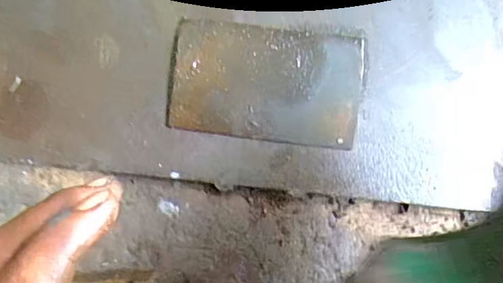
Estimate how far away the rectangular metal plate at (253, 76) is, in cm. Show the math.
Edge pixels: (169, 72), (362, 95)
Real size ≈ 11.9 cm
Size in the image = √((362 − 169)² + (95 − 72)²) = 194 px
Focal length ≈ 480 px
Depth = focal length × real size ÷ size in the image = 480 × 11.9 ÷ 194 = 29.4 cm
